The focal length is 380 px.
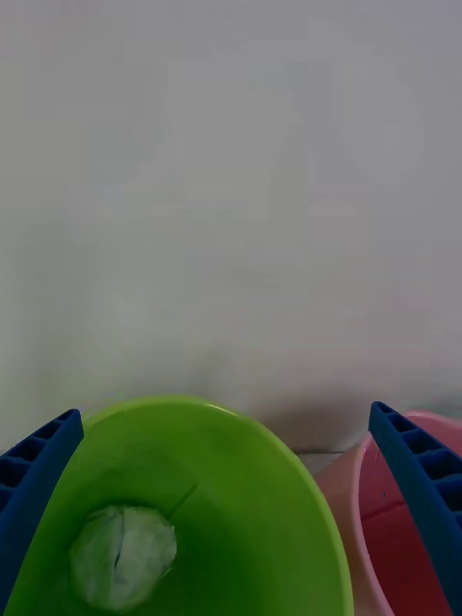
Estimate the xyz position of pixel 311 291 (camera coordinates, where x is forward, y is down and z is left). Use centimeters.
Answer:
(26.3, -1.3, -5.7)

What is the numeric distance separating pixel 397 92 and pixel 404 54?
0.051 ft

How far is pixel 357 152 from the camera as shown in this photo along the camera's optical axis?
0.20 meters

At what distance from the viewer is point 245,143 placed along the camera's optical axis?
0.19 meters

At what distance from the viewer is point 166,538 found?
0.30 metres

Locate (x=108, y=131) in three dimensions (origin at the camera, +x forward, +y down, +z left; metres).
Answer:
(0.176, -0.084, 0.057)

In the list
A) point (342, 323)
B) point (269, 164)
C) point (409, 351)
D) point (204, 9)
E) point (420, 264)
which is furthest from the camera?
point (409, 351)

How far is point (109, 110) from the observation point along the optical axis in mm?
170

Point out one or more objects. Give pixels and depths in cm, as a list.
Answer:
- green bin (240, 481): 25.5 cm
- trash (121, 555): 27.2 cm

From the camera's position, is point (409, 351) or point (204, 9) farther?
point (409, 351)

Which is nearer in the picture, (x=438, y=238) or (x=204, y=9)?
(x=204, y=9)

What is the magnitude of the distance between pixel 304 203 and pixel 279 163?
0.03 m

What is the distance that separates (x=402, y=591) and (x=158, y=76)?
434 mm

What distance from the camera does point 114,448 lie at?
234 mm

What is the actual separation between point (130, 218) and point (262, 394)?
20.4 centimetres

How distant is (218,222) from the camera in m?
0.22

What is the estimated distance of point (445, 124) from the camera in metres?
0.19

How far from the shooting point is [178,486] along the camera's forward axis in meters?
0.29
